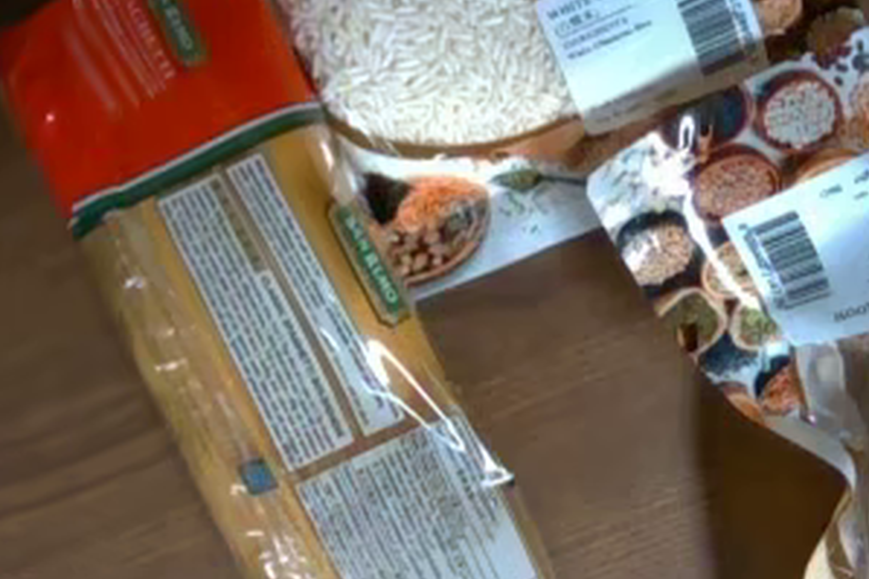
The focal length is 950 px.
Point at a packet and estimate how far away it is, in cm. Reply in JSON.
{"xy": [358, 493], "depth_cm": 23.5}
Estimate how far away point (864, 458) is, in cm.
23.3
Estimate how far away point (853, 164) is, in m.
0.221
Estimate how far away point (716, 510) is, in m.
0.280
